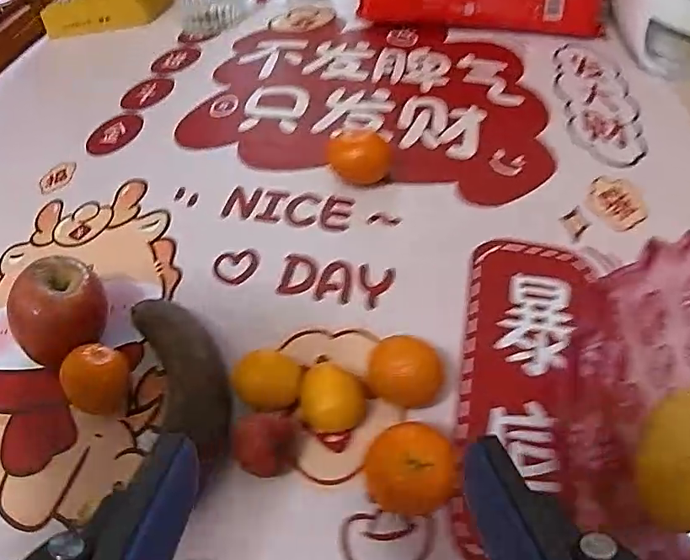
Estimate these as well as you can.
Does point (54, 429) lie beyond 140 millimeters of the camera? yes
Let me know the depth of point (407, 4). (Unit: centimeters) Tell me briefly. The camera sees point (407, 4) at a depth of 50.7 centimeters.
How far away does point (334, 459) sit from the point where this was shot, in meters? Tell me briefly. The range from the camera to point (334, 459) is 0.255 meters.
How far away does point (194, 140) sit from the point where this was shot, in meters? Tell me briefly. The z-distance from the camera to point (194, 140) is 0.420 meters.
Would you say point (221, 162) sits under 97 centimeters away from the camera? yes
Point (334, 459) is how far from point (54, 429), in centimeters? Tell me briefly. From point (54, 429) to point (334, 459) it is 17.0 centimeters.
